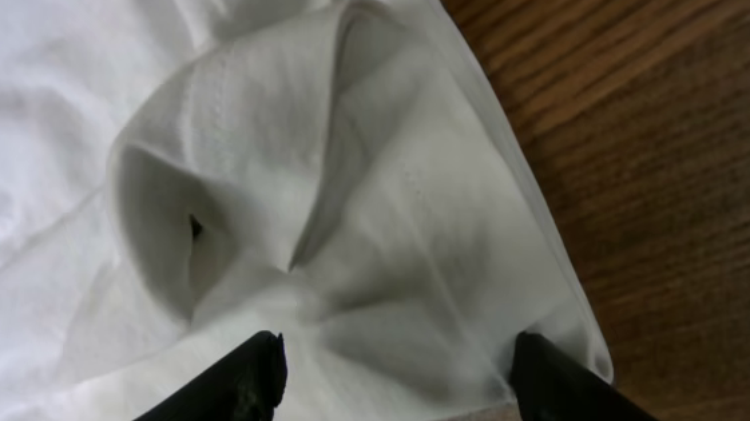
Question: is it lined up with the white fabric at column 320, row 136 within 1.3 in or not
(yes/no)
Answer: no

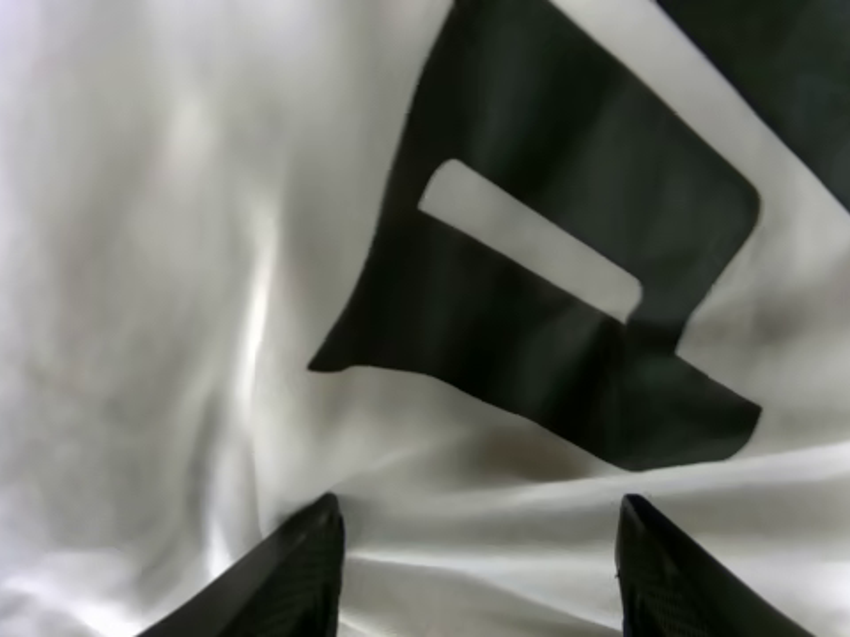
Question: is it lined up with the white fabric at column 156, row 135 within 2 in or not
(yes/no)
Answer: no

